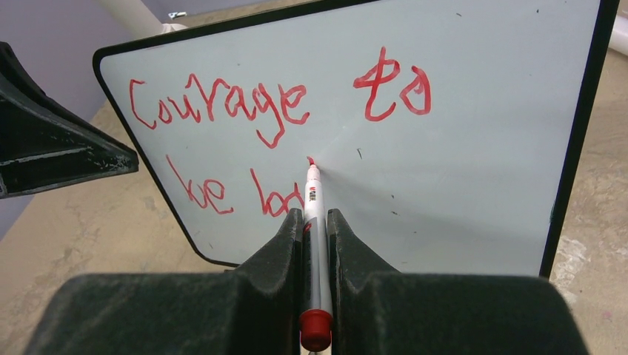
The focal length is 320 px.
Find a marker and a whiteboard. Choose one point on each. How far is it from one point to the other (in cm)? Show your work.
Marker: at (315, 319), depth ≈ 8.2 cm
Whiteboard: at (419, 92), depth ≈ 16.0 cm
Gap across the image ≈ 9.5 cm
Depth gap = 16.0 - 8.2 = 7.8 cm
Total distance = √(gap across the image² + depth gap²) = √(9.5² + 7.8²) = 12.3 cm
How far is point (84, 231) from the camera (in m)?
0.463
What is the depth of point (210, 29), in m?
0.180
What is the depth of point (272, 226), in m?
0.260
